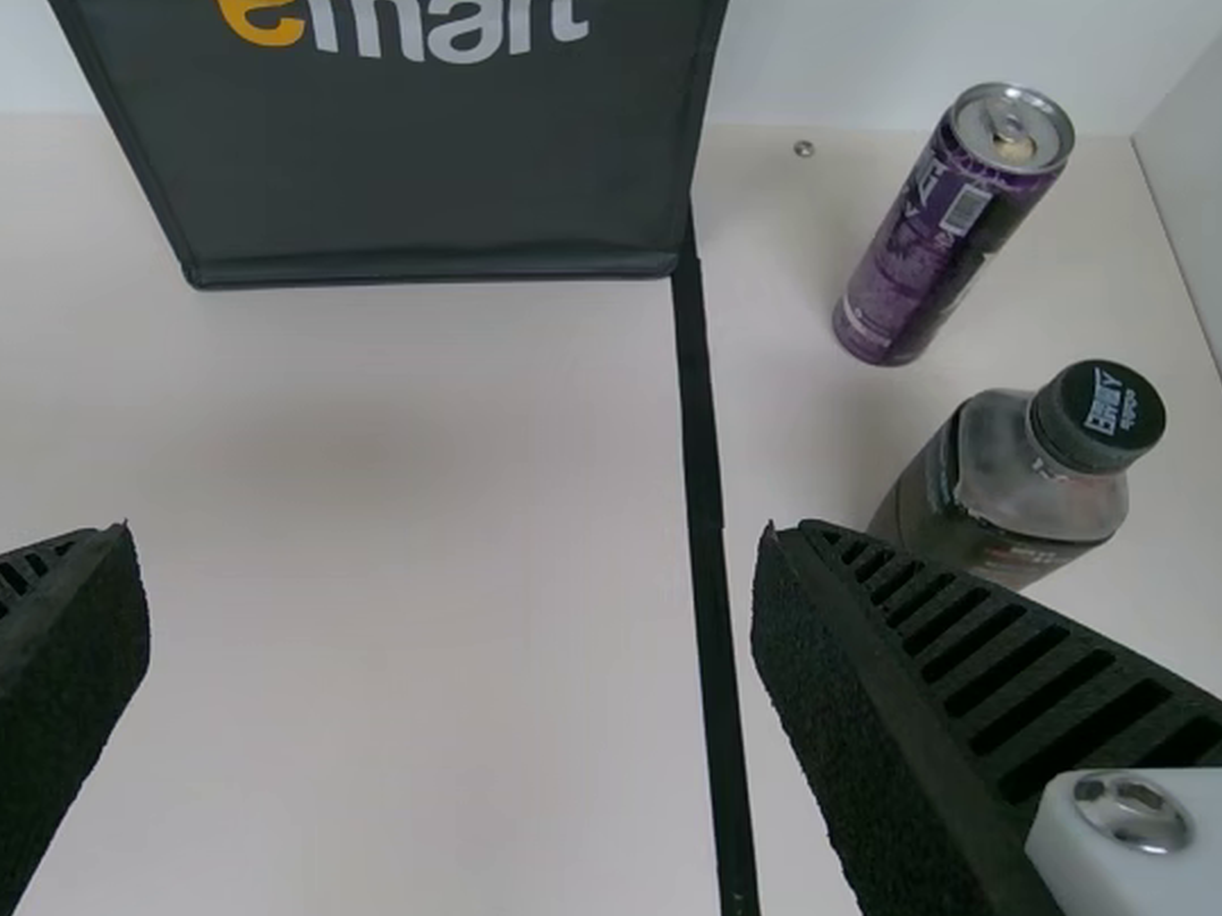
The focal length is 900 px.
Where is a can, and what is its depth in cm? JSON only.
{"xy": [998, 150], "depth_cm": 38.6}
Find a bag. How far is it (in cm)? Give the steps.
Location: (334, 116)
Opposite edges: (107, 117), (701, 117)
Span in pixels = 701 - 107 = 594 px
Physical span ≈ 28.2 cm
Depth = focal length * physical span / span in pixels = 900 * 28.2 / 594 = 42.7 cm
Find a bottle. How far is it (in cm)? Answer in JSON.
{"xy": [1014, 490], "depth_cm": 34.0}
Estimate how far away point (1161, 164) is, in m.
0.57
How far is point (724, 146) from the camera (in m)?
0.59
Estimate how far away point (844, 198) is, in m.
0.57
